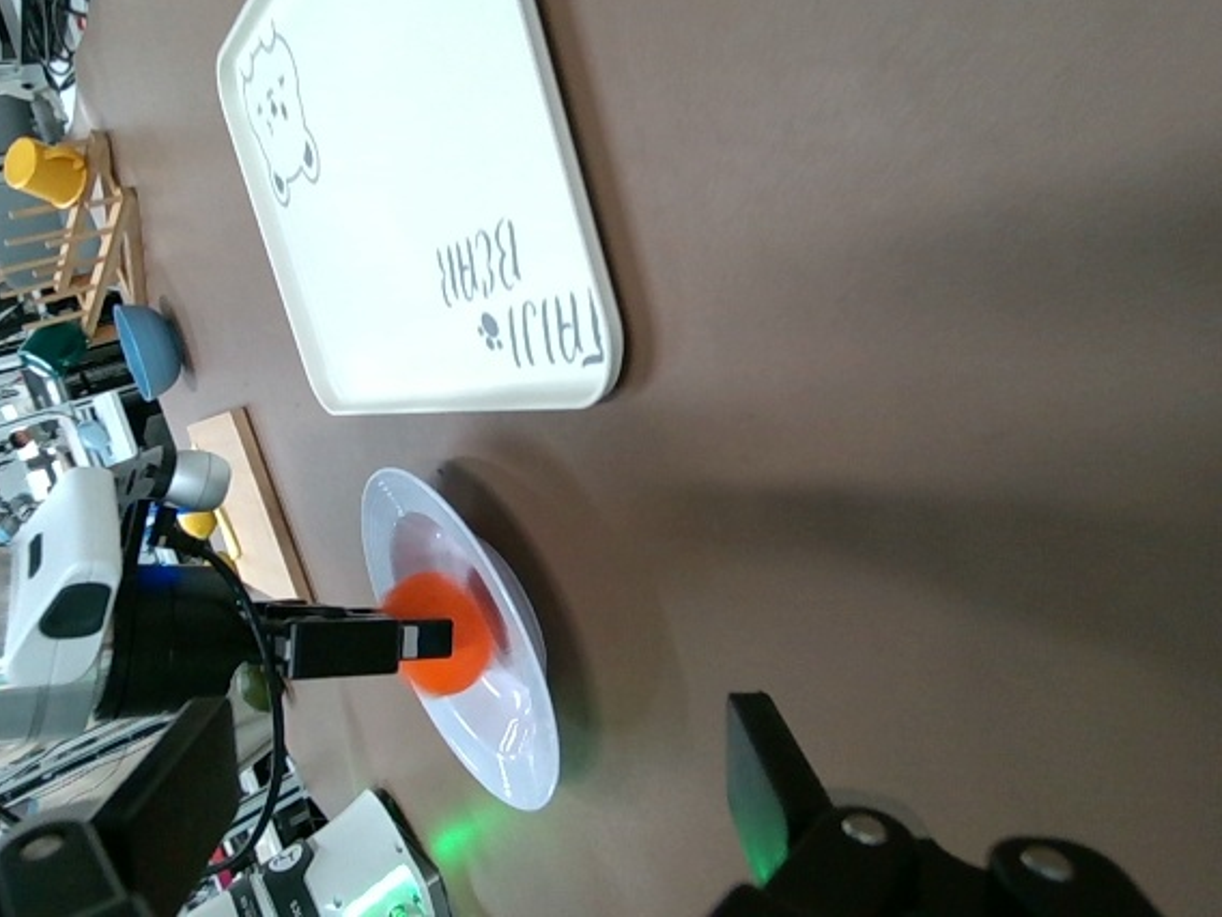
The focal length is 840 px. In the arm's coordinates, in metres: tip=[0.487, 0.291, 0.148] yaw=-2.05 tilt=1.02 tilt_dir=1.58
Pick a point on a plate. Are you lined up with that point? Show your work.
Plate: at (498, 724)
Where the gripper would land if lowered vertically: (928, 456)
Gap right in the picture ~ -0.206 m
Gap up in the picture ~ -0.303 m
Picture right, in the arm's axes = (cos(yaw), sin(yaw)) = (cos(-2.05), sin(-2.05)) = (-0.461, -0.887)
Picture up, in the arm's axes = (-sin(yaw), cos(yaw)) = (0.887, -0.461)
Move = gap right * picture right + gap up * picture up = -0.206 * (-0.461, -0.887) + (-0.303) * (0.887, -0.461) = (-0.174, 0.322) m
New position = tip + move = (0.487, 0.291) + (-0.174, 0.322) = (0.313, 0.613) m
Length of the move = sqrt((-0.174)**2 + 0.322**2) = 0.366 m
Lined up (within 0.02 m)? 0.366 >= 0.02, so no
